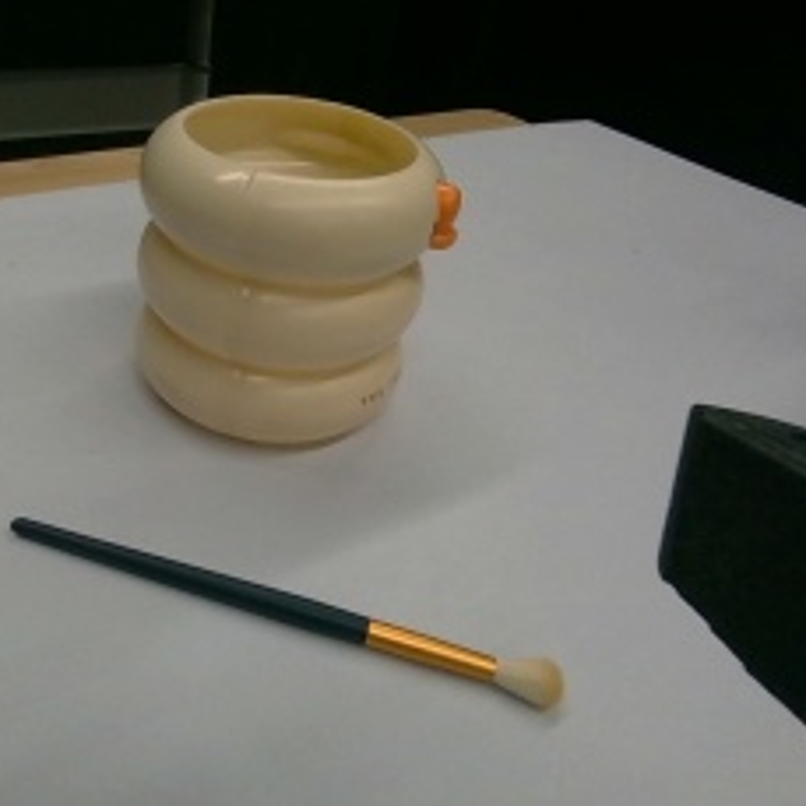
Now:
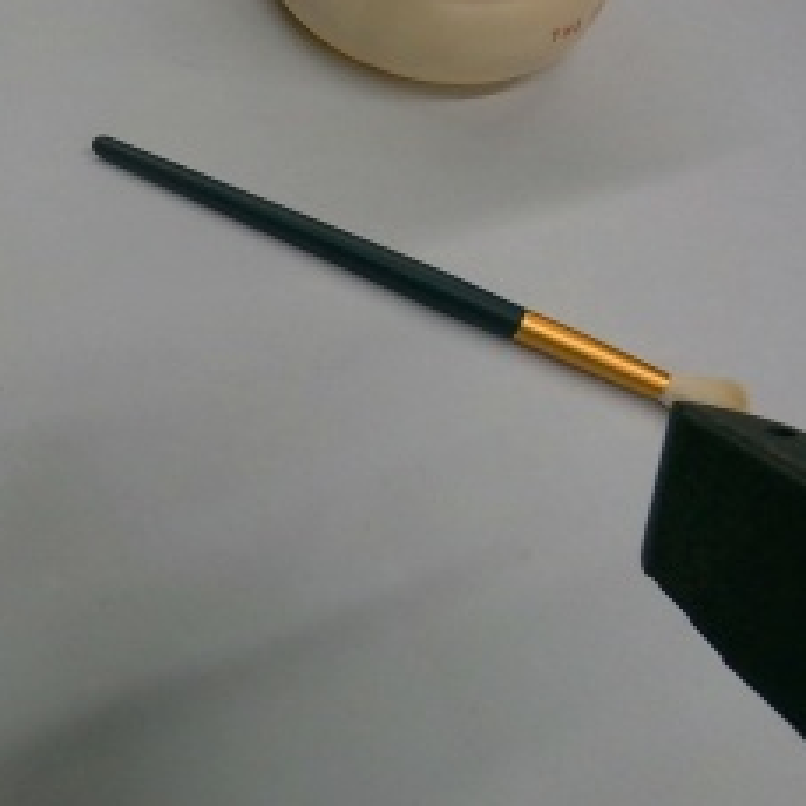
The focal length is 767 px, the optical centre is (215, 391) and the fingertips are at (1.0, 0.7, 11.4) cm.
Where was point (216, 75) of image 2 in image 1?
[111, 457]
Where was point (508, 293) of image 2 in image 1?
[354, 607]
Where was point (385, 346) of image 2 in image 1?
[259, 667]
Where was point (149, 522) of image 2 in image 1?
out of view
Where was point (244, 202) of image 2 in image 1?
[137, 559]
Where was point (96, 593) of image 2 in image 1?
out of view
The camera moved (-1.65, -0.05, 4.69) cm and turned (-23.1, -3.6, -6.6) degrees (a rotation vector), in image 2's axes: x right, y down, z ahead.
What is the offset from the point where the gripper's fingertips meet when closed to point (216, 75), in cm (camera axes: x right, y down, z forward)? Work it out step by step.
In image 1: (111, 457)
Lens distortion: small
Corrected for the turn = (111, 457) rotated by (23.1, 3.6, 6.6) degrees = (168, 130)
Parallax in y = 130 − 75 = 55 px
Pixels from centre = 130 − 391 = -261 px
Depth = (focal length × move down − pixels from centre × move ahead) ÷ parallax = (767 × (-0.05) − (-261) × 4.69) ÷ 55 = (-38.35 − (-1224.09)) ÷ 55 = 1185.74 ÷ 55 = 21.6 cm
Right of the camera = (x − centre x) × depth ÷ focal length = (216 − 215) × 21.6 ÷ 767 = 0.0 cm
Down from the camera = (y − centre y) × depth ÷ focal length = (75 − 391) × 21.6 ÷ 767 = -8.9 cm
From the fingertips = (right, down, depth) − fingertips = (0.0, -8.9, 21.6) − (1.0, 0.7, 11.4) = (-1.0, -9.6, 10.2) cm
If I closed now, would that point be between the fingertips? no
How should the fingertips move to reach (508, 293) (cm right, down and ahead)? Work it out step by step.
In image 1: (354, 607)
Lens distortion: small
Corrected for the turn = (354, 607) rotated by (23.1, 3.6, 6.6) degrees = (392, 310)
Parallax in x = 392 − 508 = -116 px
Pixels from centre = 392 − 215 = 177 px
Depth = (focal length × move right − pixels from centre × move ahead) ÷ parallax = (767 × (-1.65) − 177 × 4.69) ÷ (-116) = (-1265.55 − 830.13) ÷ (-116) = -2095.68 ÷ (-116) = 18.1 cm
Right of the camera = (x − centre x) × depth ÷ focal length = (508 − 215) × 18.1 ÷ 767 = 6.9 cm
Down from the camera = (y − centre y) × depth ÷ focal length = (293 − 391) × 18.1 ÷ 767 = -2.3 cm
From the fingertips = (right, down, depth) − fingertips = (6.9, -2.3, 18.1) − (1.0, 0.7, 11.4) = (5.9, -3.0, 6.7) cm
If I closed now, would that point be between the fingertips? no
